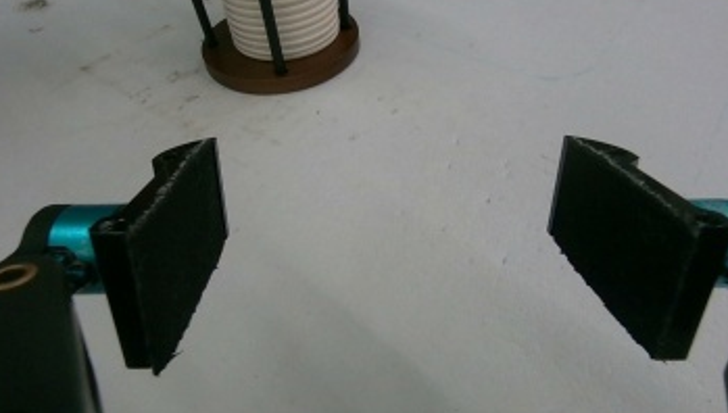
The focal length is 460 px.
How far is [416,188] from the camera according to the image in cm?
22.0

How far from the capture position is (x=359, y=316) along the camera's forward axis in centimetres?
17.8

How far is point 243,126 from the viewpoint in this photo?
0.844ft

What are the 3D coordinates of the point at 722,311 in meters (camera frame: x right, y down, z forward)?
(0.134, 0.039, 0.174)

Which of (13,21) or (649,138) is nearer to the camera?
(649,138)

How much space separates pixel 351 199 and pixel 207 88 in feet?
0.45

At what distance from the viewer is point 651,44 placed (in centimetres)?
29.4

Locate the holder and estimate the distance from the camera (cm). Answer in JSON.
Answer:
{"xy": [282, 63], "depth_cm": 26.6}

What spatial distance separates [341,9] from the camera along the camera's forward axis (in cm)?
29.4

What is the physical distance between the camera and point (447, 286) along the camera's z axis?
185 millimetres

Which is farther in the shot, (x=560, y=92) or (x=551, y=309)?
(x=560, y=92)

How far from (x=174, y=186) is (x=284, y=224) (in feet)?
0.41

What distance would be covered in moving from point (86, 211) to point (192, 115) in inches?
7.92

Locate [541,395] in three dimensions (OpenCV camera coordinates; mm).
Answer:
(60, 64, 156)

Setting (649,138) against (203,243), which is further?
(649,138)

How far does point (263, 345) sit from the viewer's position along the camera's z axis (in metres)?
0.17

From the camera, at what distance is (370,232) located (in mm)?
204

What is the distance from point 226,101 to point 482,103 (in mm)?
154
